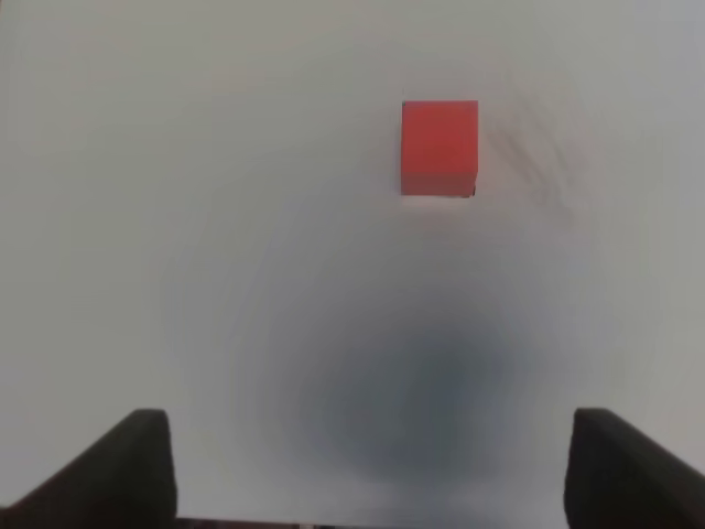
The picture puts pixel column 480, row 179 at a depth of 15.2 inches.
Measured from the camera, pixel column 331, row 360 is 14.8 inches away.
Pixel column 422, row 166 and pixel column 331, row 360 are 4.7 inches apart.
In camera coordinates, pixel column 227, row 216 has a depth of 15.7 inches.
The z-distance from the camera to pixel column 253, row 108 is 16.3 inches.
